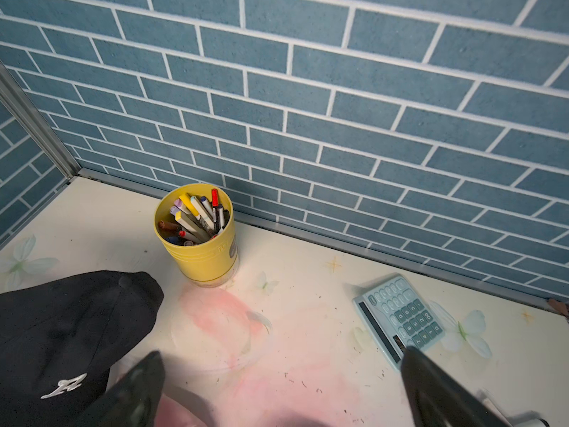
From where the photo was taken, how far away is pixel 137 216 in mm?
543

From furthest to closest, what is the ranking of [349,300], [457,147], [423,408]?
[349,300] → [457,147] → [423,408]

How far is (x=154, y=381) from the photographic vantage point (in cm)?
8.4

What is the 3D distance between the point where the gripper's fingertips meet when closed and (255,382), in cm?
34.9

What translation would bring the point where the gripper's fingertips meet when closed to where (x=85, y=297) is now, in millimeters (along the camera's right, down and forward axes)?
(-231, 38, 176)

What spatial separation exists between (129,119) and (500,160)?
623mm

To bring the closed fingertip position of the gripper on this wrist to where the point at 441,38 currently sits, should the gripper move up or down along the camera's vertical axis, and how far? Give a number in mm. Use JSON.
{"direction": "up", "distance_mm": 227}

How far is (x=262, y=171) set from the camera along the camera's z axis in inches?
18.56

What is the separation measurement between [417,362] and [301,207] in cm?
43.9

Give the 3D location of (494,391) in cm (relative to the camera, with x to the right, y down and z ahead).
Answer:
(35.3, 28.0, 40.6)

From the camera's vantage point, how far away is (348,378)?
395 millimetres

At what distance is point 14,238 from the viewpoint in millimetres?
486

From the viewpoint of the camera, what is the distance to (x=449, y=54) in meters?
0.275

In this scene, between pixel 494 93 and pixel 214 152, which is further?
pixel 214 152

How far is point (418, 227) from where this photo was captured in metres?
0.471

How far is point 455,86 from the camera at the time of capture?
0.965 feet

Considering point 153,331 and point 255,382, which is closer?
point 255,382

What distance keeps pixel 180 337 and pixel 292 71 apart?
429mm

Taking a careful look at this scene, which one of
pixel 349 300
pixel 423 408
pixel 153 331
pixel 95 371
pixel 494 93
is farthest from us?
pixel 349 300

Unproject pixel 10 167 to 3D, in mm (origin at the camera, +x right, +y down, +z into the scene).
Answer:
(-600, -94, 507)

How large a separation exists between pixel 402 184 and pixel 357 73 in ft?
0.614

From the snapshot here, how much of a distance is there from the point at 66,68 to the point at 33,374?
0.452 m

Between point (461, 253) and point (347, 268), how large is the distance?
22.4cm

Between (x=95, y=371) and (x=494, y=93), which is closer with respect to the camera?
(x=95, y=371)

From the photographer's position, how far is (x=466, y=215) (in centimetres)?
42.1

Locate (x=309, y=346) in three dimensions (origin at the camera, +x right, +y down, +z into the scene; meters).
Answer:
(0.043, 0.218, 0.416)

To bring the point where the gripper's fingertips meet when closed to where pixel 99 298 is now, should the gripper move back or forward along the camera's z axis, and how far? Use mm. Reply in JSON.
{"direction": "forward", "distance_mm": 180}
